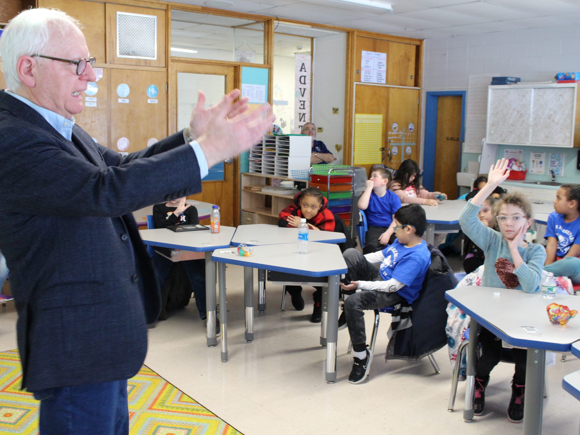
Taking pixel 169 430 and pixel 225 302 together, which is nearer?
pixel 169 430

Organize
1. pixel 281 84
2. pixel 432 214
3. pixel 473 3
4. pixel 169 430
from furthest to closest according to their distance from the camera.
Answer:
1. pixel 281 84
2. pixel 473 3
3. pixel 432 214
4. pixel 169 430

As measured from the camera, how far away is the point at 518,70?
25.2 ft

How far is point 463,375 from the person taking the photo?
313 centimetres

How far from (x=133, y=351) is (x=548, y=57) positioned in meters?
7.58

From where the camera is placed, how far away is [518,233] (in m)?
2.91

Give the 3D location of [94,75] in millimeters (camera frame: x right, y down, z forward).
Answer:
(-465, -337, 1321)

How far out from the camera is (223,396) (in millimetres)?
3089

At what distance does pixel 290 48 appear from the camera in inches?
370

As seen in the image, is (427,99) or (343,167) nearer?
(343,167)

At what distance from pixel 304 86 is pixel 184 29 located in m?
2.34

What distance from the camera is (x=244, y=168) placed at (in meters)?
7.14

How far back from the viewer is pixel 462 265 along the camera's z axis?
560 cm

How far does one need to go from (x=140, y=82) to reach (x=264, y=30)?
6.34 feet

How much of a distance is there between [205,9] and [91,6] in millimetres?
1367

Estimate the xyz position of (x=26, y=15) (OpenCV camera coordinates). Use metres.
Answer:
(-0.56, -0.43, 1.19)

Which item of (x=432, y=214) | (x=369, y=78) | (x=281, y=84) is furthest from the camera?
(x=281, y=84)

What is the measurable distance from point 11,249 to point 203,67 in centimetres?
591

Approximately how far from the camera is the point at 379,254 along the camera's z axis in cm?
367

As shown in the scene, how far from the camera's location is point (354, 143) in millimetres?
8210

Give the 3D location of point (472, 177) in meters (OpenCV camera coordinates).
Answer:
(2.63, -0.57, 8.04)

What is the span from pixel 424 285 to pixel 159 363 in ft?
5.62

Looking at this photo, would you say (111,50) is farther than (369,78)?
No
